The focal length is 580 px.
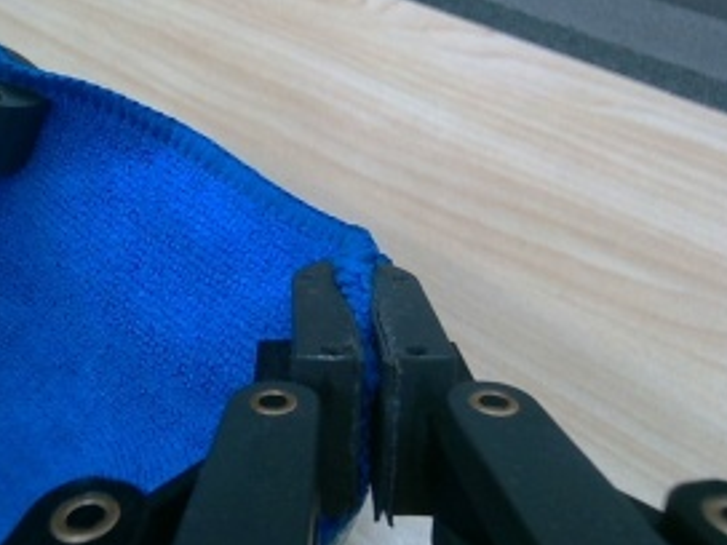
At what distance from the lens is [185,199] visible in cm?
11.8

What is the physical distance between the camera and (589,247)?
9.33 inches

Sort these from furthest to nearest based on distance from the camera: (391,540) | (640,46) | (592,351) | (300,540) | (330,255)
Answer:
(640,46) → (592,351) → (391,540) → (330,255) → (300,540)

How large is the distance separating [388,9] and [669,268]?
0.651 ft

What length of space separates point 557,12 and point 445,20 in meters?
1.150

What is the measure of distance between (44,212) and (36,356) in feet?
0.117

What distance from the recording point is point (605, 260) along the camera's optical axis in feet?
0.766

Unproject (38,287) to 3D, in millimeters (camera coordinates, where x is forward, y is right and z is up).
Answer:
(131, -78, -4)

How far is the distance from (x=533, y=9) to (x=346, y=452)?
143.1 centimetres

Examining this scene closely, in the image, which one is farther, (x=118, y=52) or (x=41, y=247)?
(x=118, y=52)

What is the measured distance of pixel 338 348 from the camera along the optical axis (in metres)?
0.076

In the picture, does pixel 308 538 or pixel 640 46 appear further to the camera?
pixel 640 46

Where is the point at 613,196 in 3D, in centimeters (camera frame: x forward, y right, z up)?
(25.2, 10.2, 3.2)

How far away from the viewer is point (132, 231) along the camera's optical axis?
0.125 meters

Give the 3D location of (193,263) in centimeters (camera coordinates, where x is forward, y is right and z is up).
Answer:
(11.2, -3.4, 0.2)

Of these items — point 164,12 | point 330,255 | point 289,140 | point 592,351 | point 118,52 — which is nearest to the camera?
point 330,255

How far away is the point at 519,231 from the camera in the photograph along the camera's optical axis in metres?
0.240

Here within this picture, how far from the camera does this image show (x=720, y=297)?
0.226 m

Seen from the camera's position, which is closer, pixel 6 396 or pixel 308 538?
pixel 308 538

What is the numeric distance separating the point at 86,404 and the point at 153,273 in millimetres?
33

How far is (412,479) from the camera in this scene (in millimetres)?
78

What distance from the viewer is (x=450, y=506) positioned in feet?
0.232

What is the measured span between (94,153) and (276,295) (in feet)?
0.200
